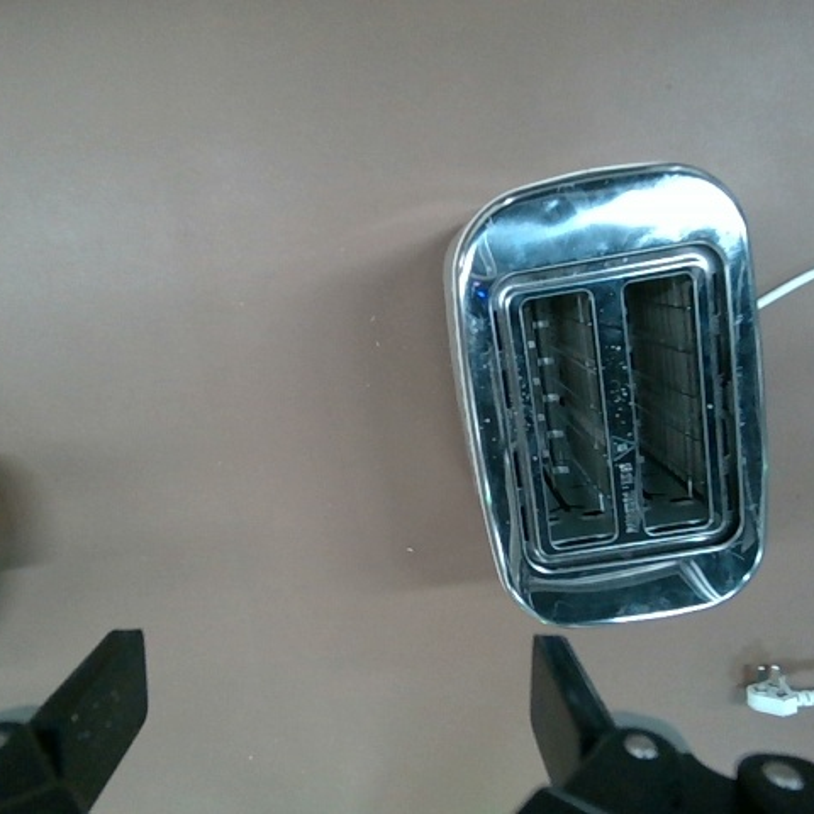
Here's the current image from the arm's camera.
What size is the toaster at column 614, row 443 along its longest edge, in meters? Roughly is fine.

Maybe 0.24 m.

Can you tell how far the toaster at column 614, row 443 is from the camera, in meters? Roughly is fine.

The depth is 0.35 m.

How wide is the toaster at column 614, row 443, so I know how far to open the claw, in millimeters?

About 155 mm.

